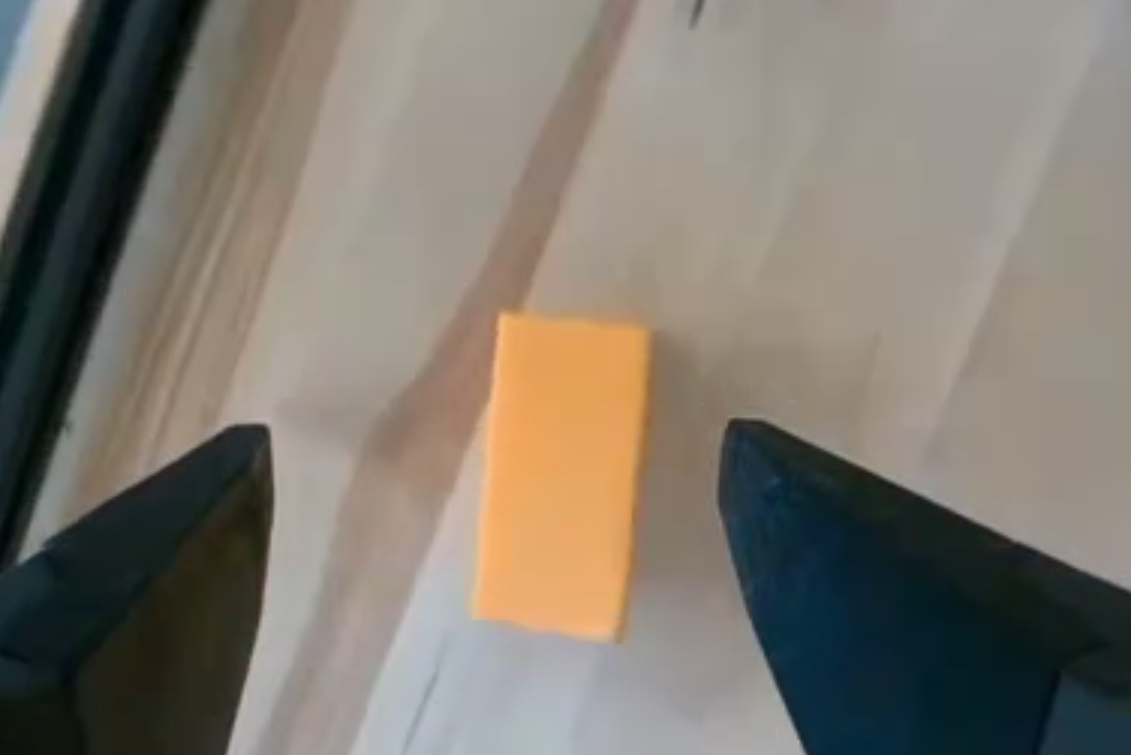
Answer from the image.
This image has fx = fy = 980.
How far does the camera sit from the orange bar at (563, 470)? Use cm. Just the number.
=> 18.5
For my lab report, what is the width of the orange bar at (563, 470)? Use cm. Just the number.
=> 3.0
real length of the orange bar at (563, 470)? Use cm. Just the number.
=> 6.0
